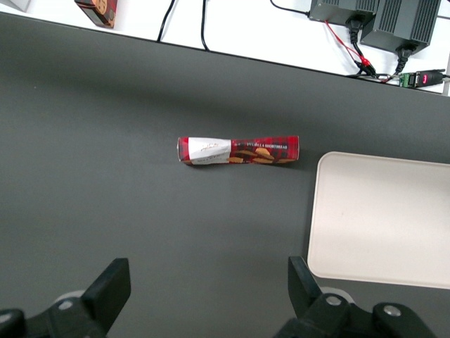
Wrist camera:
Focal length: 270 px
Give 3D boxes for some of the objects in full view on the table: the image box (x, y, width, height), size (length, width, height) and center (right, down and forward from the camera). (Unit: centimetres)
red cookie package: [177, 136, 123, 29], [20.7, 4.8, 11.2], [2.3, -3.2, 51.9] cm

